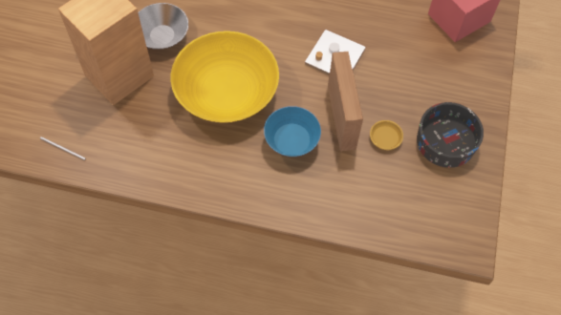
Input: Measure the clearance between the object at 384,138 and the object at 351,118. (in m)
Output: 0.024 metres
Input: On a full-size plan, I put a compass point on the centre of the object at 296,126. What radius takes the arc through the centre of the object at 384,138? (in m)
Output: 0.149 metres
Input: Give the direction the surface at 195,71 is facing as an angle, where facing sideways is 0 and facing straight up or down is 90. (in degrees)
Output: 50°
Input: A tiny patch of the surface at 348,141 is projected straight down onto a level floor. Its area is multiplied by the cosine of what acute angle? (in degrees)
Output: 90°
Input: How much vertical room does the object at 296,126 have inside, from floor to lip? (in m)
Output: 0.027 metres
